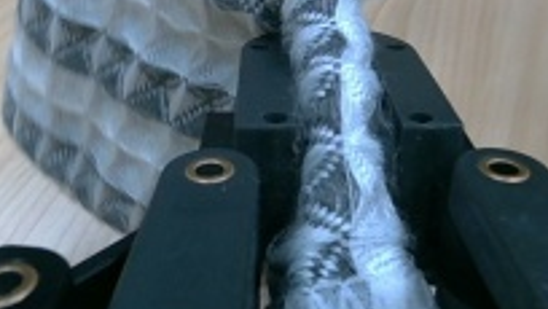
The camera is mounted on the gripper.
Who's farther from the camera here, pixel (x=423, y=30) or the cloth at (x=197, y=9)? Pixel (x=423, y=30).
Give me the depth of pixel (x=269, y=224). About 8.6 centimetres.
At what distance from the camera does pixel (x=350, y=44) appear? About 9.4 centimetres.
